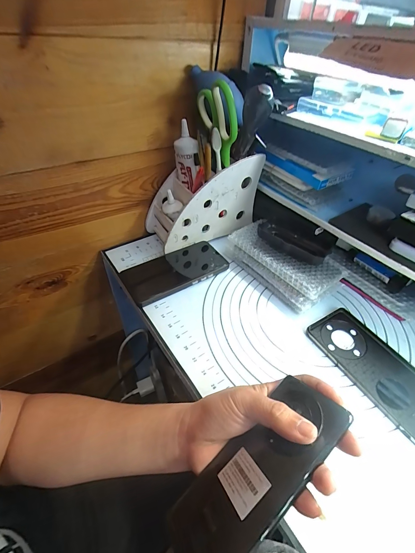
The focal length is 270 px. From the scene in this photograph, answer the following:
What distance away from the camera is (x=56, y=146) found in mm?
328

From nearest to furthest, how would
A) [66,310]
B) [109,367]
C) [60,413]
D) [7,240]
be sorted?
[60,413]
[7,240]
[66,310]
[109,367]

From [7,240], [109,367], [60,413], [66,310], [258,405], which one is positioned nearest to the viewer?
[258,405]

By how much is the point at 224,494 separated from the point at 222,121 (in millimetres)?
403

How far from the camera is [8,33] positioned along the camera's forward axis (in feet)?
0.872

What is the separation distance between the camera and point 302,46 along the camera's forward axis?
0.356 meters

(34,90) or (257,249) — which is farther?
(257,249)

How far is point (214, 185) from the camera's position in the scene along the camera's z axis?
16.11 inches

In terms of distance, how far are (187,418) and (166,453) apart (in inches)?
1.48

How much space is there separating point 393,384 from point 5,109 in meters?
0.525

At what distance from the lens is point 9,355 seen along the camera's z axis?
19.00 inches

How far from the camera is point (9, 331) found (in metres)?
0.459

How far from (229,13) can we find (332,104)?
17.7cm

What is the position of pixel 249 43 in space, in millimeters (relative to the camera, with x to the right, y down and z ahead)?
(59, -332, 382)

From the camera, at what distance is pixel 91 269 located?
47.7cm

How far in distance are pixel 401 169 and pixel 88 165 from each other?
439 mm

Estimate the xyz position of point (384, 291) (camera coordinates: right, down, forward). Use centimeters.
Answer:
(26.1, 2.2, 39.7)

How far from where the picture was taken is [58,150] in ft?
1.090

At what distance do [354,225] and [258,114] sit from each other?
0.678 feet

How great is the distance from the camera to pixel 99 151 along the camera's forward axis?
0.364 meters

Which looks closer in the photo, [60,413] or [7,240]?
[60,413]

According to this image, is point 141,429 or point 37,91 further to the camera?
point 37,91

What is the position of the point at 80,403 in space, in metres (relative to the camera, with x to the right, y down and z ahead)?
(-0.144, 0.144, 0.304)
